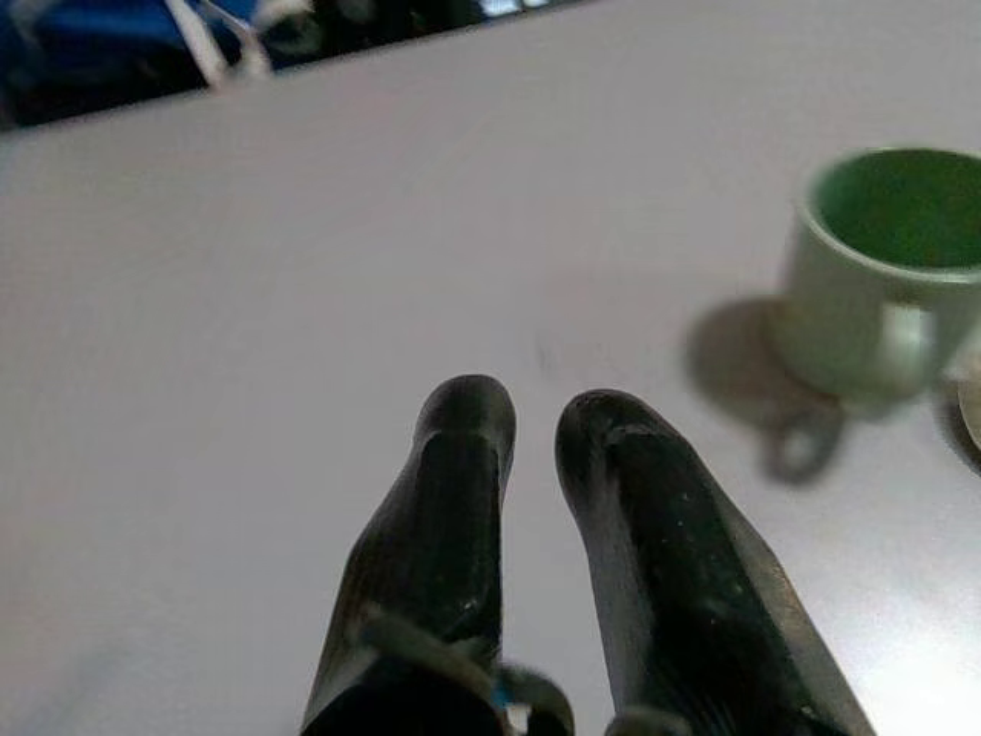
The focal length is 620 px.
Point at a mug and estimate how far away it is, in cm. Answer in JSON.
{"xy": [880, 305], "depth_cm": 21.3}
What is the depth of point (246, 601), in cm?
25.6
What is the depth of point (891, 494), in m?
0.239
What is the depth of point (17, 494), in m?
0.316
